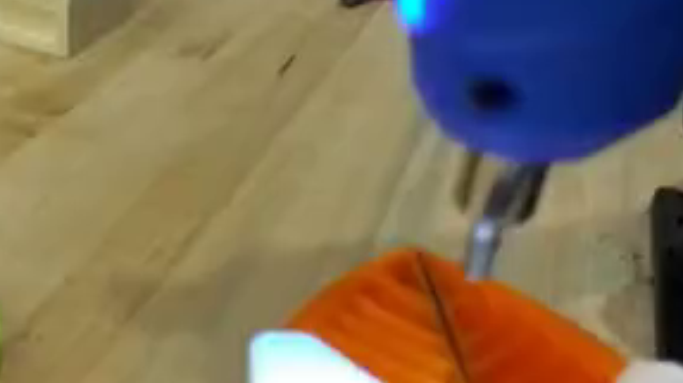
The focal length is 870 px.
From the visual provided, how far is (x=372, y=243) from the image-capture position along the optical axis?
1.658ft

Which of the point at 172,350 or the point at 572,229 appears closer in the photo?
the point at 172,350

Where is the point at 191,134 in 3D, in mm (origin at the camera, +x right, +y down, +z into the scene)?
(-101, -38, 574)

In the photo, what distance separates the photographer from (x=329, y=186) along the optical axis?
54.8 cm

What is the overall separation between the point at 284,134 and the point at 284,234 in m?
0.119

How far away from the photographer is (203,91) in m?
0.632

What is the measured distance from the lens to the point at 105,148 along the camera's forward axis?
1.769 ft

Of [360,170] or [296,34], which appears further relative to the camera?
[296,34]

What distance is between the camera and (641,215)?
0.589 metres

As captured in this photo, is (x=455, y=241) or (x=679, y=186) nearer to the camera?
(x=455, y=241)

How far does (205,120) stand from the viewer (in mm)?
597

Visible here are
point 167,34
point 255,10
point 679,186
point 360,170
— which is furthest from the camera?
point 255,10

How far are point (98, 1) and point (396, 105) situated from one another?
0.803 feet

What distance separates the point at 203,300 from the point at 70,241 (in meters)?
0.083

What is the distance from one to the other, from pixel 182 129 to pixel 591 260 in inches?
10.54

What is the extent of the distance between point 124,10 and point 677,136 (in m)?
0.446

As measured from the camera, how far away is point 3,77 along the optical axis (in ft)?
1.960

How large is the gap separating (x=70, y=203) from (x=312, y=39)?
330mm

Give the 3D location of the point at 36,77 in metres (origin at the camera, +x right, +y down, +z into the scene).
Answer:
(-0.220, -0.083, 0.606)

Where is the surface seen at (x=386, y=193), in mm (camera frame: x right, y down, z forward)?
(27, 2, 555)

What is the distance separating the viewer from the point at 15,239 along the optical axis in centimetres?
44.4

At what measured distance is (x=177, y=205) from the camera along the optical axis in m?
0.499

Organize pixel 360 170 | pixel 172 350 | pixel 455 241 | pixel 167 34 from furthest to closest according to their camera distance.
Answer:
pixel 167 34, pixel 360 170, pixel 455 241, pixel 172 350
